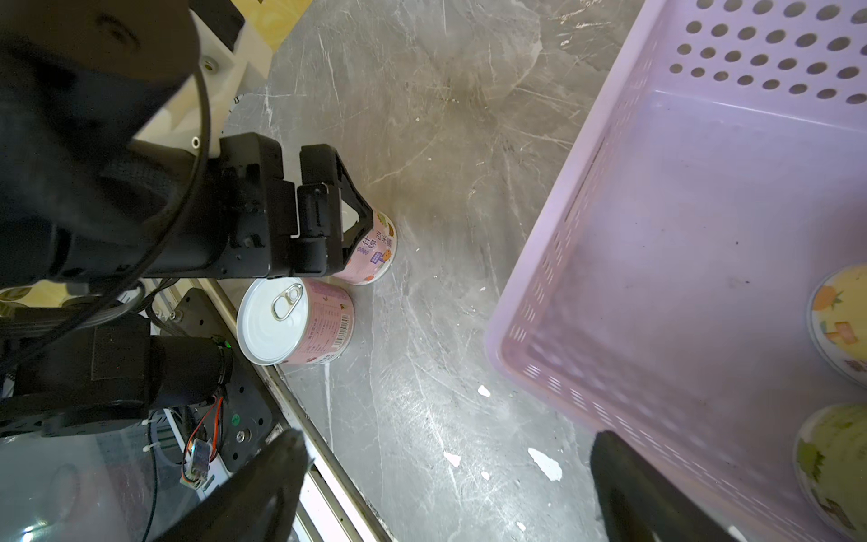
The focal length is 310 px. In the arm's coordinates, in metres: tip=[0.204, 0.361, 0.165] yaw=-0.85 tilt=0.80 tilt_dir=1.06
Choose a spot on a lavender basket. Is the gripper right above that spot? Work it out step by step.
Lavender basket: at (586, 235)
Spot straight below the gripper: (506, 398)
Offset right in the image ≈ 0.069 m
Offset up in the image ≈ 0.119 m
Image right, in the arm's axes = (cos(yaw), sin(yaw)) = (cos(-0.85), sin(-0.85)) = (0.660, -0.751)
Image up, in the arm's axes = (-sin(yaw), cos(yaw)) = (0.751, 0.660)
Move = offset right × image right + offset up × image up = 0.069 × (0.660, -0.751) + 0.119 × (0.751, 0.660) = (0.135, 0.027) m
Goal = tip + move = (0.204, 0.361) + (0.135, 0.027) = (0.339, 0.388) m
Distance to move = √(0.135² + 0.027²) = 0.138 m
Lined up (within 0.02 m)? 0.138 ≥ 0.02, so no
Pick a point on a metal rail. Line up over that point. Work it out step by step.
Metal rail: at (300, 412)
Spot straight below the gripper: (506, 398)
Offset right in the image ≈ -0.196 m
Offset up in the image ≈ -0.020 m
Image right, in the arm's axes = (cos(yaw), sin(yaw)) = (cos(-0.85), sin(-0.85)) = (0.660, -0.751)
Image up, in the arm's axes = (-sin(yaw), cos(yaw)) = (0.751, 0.660)
Move = offset right × image right + offset up × image up = -0.196 × (0.660, -0.751) + (-0.020) × (0.751, 0.660) = (-0.144, 0.134) m
Goal = tip + move = (0.204, 0.361) + (-0.144, 0.134) = (0.060, 0.495) m
Distance to move = √((-0.144)² + 0.134²) = 0.197 m
Lined up before moving (within 0.02 m)? 0.197 ≥ 0.02, so no
